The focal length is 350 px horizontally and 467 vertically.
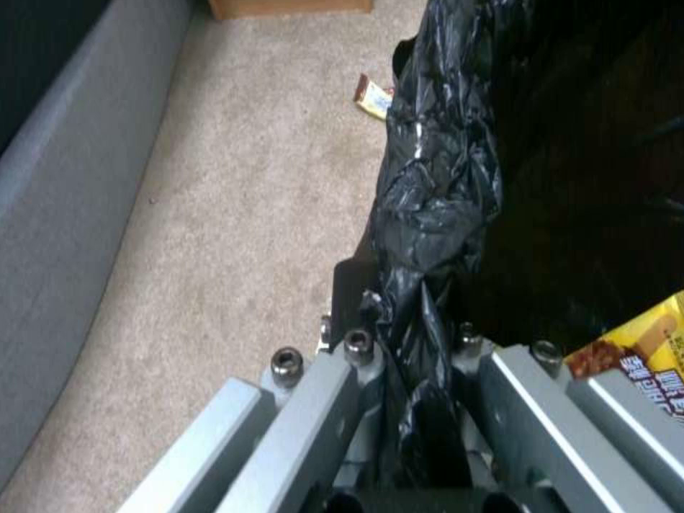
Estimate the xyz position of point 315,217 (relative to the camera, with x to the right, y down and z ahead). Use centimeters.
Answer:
(-4.2, -4.7, 56.7)

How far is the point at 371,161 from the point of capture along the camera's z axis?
598 mm

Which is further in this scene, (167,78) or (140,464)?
(167,78)

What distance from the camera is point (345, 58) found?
0.729 metres

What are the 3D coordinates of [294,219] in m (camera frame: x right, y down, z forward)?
(-0.076, -0.044, 0.572)

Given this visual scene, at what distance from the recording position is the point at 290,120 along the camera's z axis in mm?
676

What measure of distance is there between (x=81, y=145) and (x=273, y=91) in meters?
0.343

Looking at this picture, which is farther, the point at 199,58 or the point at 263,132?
the point at 199,58

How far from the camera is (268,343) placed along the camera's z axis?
0.492 meters

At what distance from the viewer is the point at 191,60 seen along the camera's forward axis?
32.60 inches

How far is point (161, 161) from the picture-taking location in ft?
2.276

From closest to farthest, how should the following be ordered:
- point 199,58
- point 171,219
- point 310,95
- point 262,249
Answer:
point 262,249 → point 171,219 → point 310,95 → point 199,58

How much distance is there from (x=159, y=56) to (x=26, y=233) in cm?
42.2

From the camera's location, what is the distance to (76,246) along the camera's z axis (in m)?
0.519

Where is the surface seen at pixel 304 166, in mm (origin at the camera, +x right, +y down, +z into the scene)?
(-66, -117, 618)

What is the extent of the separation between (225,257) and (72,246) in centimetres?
21.5

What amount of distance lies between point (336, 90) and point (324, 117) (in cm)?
5.8

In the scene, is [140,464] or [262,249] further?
[262,249]

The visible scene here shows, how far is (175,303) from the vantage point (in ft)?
1.787

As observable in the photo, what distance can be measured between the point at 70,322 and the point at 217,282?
8.43 inches

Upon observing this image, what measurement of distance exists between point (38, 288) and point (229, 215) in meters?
0.266

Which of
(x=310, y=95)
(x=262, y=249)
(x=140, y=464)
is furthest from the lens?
(x=310, y=95)

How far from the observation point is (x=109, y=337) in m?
0.541
